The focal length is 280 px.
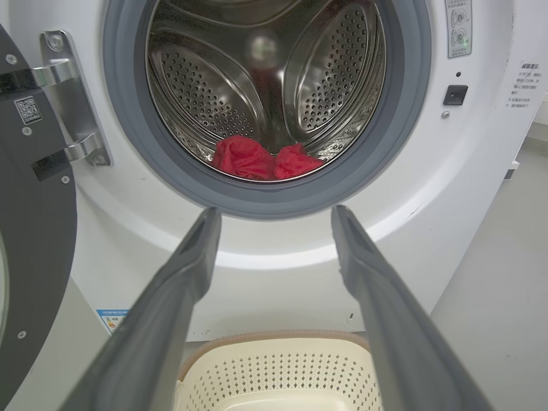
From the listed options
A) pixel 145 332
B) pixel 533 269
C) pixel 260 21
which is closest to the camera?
pixel 145 332

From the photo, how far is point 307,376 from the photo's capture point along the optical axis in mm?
482

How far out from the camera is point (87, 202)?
1.154ft

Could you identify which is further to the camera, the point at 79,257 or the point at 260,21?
the point at 260,21

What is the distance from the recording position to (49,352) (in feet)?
1.822

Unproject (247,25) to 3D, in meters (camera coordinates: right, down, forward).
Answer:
(-0.056, -0.377, 0.582)

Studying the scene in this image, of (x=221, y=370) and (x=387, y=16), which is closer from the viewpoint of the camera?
(x=387, y=16)

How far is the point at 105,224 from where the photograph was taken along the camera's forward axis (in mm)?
373

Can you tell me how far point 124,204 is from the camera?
0.380m

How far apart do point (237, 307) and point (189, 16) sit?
1.888ft

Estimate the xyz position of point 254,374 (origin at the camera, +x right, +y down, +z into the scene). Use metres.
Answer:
(-0.032, 0.283, 0.476)

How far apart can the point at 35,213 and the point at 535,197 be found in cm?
136.2

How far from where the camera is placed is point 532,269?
0.708 metres

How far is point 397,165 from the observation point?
36.4 cm

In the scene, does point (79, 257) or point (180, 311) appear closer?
point (180, 311)

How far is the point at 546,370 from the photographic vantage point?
0.509 m

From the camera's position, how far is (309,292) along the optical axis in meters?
0.477

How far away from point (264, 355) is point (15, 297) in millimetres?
333

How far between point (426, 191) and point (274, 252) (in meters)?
0.234

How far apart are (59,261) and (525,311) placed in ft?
2.867

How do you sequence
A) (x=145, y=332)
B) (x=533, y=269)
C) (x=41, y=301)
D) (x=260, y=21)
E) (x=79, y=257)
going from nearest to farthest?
1. (x=145, y=332)
2. (x=41, y=301)
3. (x=79, y=257)
4. (x=260, y=21)
5. (x=533, y=269)

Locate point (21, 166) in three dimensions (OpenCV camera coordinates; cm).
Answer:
(-22.0, -3.4, 24.5)

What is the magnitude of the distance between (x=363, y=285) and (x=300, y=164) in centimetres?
42.4
